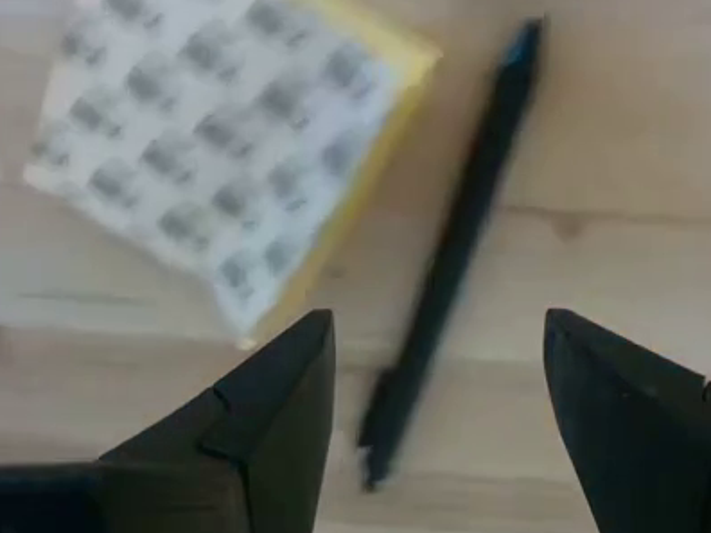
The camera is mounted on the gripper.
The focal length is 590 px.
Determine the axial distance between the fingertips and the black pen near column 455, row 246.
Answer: 0.044 m.
